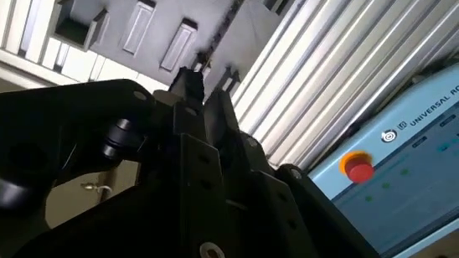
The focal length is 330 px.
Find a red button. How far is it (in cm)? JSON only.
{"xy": [359, 170], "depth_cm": 37.5}
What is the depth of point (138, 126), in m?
0.10
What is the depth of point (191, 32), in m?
0.33
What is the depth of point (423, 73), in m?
0.36
